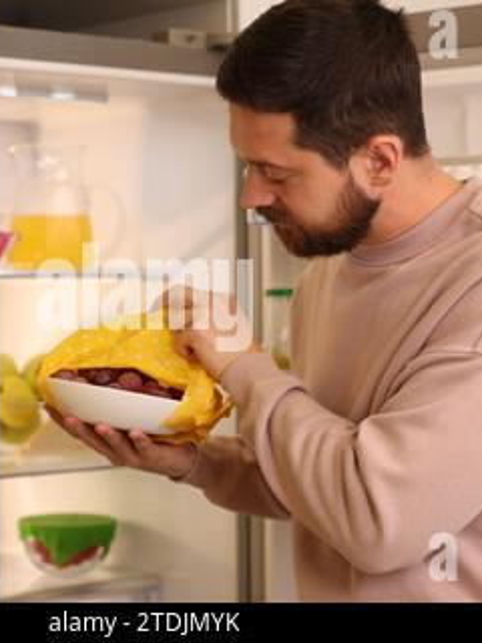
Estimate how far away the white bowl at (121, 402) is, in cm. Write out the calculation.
Endpoints: (46, 382), (178, 407)
Actual size ≈ 13.8 cm
Size in pixels = √((178 − 46)² + (407 − 382)²) = 134 px
Focal length ≈ 2280 px
Distance from the camera = focal length × actual size ÷ size in pixels = 2280 × 13.8 ÷ 134 = 234.8 cm
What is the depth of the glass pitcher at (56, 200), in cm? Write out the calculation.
Endpoints: (75, 145), (75, 271)
Actual size ≈ 18.2 cm
Size in pixels = 271 − 145 = 126 px
Distance from the camera = focal length × actual size ÷ size in pixels = 2280 × 18.2 ÷ 126 = 329.3 cm
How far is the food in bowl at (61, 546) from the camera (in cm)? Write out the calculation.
Endpoints: (17, 532), (116, 532)
Actual size ≈ 14.6 cm
Size in pixels = 116 − 17 = 99 px
Distance from the camera = focal length × actual size ÷ size in pixels = 2280 × 14.6 ÷ 99 = 336.2 cm
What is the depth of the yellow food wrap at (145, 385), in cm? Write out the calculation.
Endpoints: (37, 391), (225, 392)
Actual size ≈ 19.4 cm
Size in pixels = √((225 − 37)² + (392 − 391)²) = 188 px
Distance from the camera = focal length × actual size ÷ size in pixels = 2280 × 19.4 ÷ 188 = 235.3 cm
